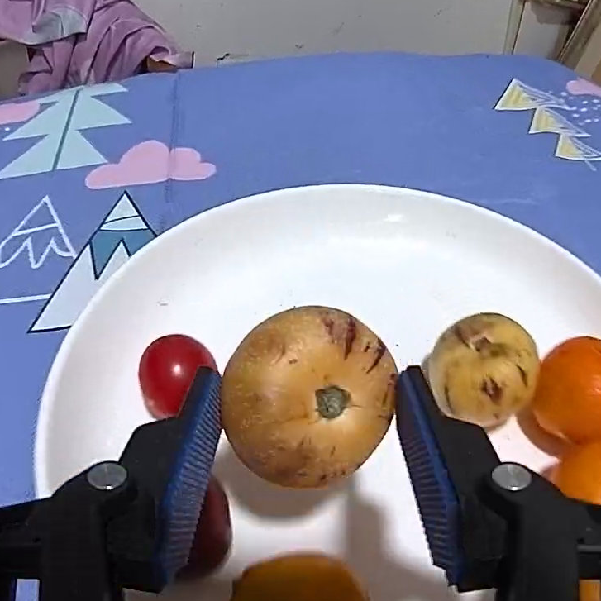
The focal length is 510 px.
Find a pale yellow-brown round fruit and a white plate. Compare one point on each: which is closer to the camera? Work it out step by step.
Pale yellow-brown round fruit: at (312, 398), depth ≈ 10.8 cm
White plate: at (398, 224), depth ≈ 26.0 cm
Depths: 10.8 < 26.0
Closer: pale yellow-brown round fruit
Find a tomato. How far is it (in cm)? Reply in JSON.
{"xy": [177, 373], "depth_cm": 17.5}
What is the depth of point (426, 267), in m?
0.254
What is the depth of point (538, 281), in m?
0.237
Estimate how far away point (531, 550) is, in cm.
5.9
